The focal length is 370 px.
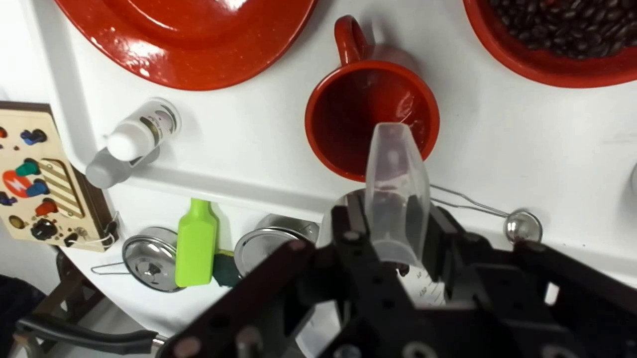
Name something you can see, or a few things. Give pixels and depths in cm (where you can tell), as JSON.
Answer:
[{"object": "red mug", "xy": [370, 74]}, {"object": "translucent handle", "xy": [392, 164], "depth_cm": 16.2}]

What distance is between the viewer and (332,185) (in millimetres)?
384

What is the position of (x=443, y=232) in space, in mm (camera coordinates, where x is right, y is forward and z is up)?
(45, 129, -19)

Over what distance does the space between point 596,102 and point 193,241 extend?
40.7 cm

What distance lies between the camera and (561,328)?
0.078 m

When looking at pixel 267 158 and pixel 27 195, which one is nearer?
pixel 267 158

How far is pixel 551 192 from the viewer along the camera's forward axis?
34.3 centimetres

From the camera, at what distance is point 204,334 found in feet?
0.279

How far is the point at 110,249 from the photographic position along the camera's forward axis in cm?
50.7

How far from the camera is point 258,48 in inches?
11.93

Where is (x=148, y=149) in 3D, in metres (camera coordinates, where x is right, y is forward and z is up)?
(-0.155, 0.336, 0.027)

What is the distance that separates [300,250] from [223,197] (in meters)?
0.289

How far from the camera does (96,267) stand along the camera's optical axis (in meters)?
0.533

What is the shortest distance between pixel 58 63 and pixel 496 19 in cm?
39.1

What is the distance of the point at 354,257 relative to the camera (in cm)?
11.0

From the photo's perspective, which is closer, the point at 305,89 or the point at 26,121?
the point at 305,89

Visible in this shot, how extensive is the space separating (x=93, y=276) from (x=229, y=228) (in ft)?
0.877

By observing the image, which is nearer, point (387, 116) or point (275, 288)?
point (275, 288)
